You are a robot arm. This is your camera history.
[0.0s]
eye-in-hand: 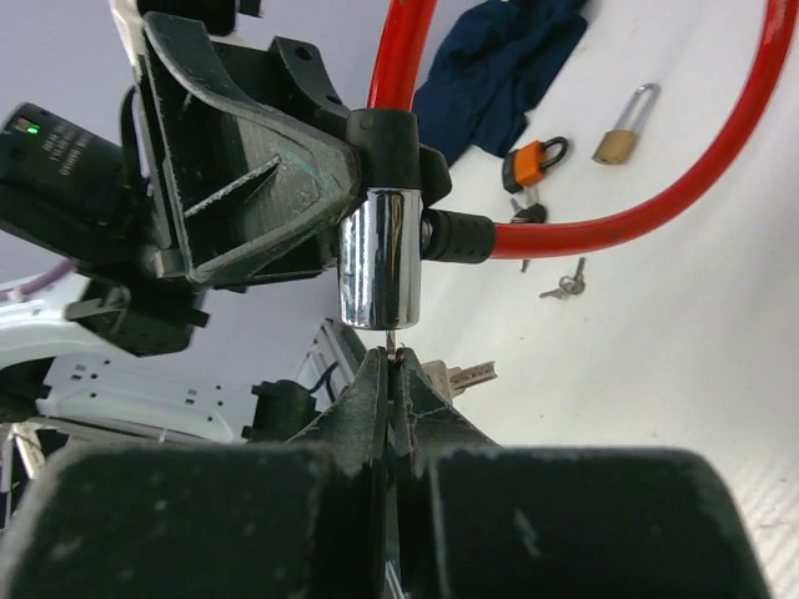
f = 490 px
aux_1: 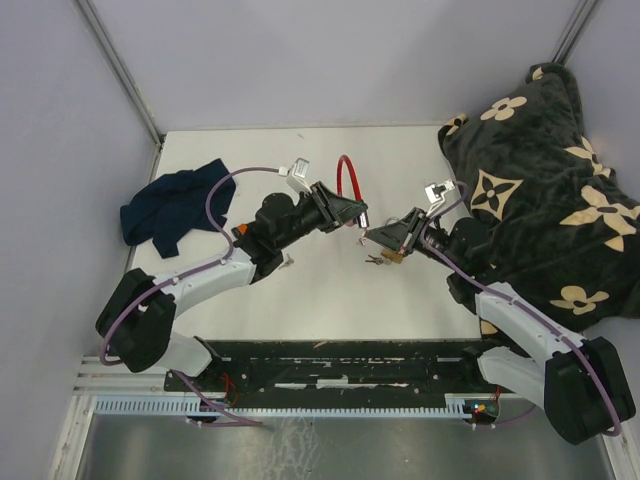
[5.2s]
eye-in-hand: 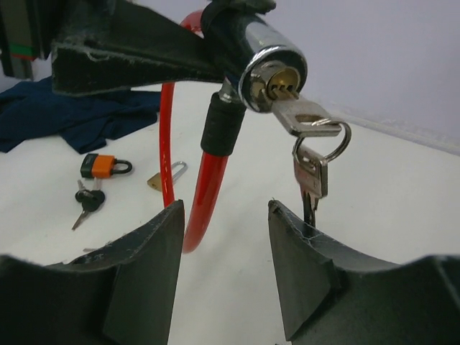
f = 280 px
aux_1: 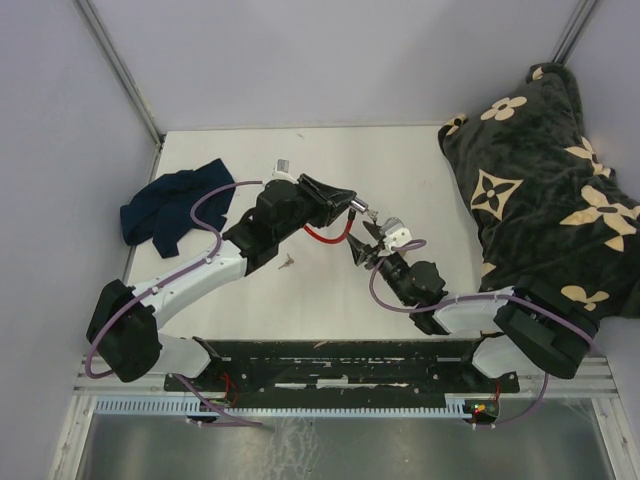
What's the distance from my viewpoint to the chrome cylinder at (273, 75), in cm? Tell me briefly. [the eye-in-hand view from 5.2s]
About 9.0 cm from the camera.

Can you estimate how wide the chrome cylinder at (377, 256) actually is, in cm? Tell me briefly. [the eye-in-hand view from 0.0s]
I'd estimate 2.2 cm.

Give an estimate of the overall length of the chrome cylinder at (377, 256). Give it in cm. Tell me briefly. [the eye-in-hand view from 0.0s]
3.7 cm.

